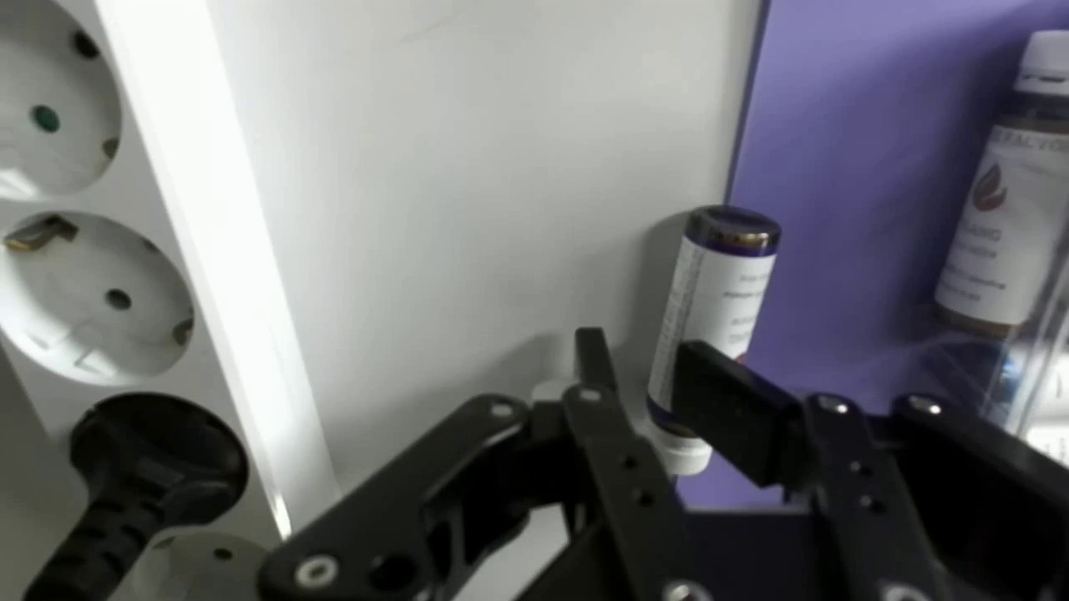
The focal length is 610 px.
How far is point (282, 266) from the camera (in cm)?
17.1
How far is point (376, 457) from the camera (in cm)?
20.1
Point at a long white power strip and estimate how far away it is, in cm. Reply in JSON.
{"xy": [192, 192], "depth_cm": 12.9}
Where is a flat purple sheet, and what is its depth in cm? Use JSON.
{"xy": [823, 368], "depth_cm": 19.6}
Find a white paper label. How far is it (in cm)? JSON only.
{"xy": [709, 312], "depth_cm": 16.2}
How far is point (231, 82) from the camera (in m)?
0.151
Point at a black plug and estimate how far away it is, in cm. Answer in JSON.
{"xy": [159, 446], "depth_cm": 13.9}
